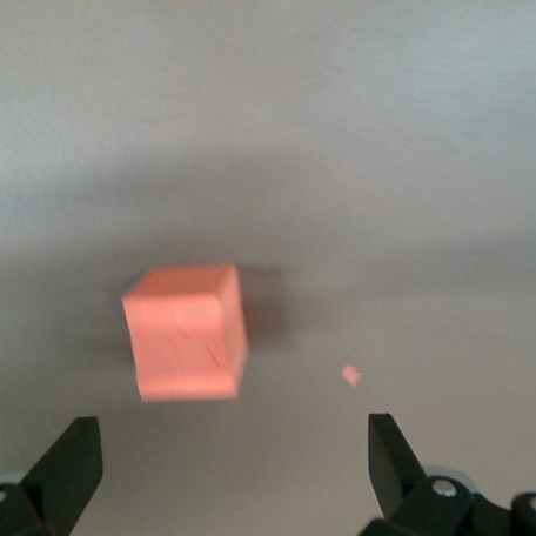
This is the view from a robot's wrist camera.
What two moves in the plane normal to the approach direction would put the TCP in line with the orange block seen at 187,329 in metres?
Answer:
left by 0.032, then up by 0.008
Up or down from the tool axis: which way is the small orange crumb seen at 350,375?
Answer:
down
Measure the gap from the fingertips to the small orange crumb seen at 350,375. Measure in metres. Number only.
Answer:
0.179
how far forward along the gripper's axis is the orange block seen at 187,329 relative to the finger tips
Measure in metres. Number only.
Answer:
0.094
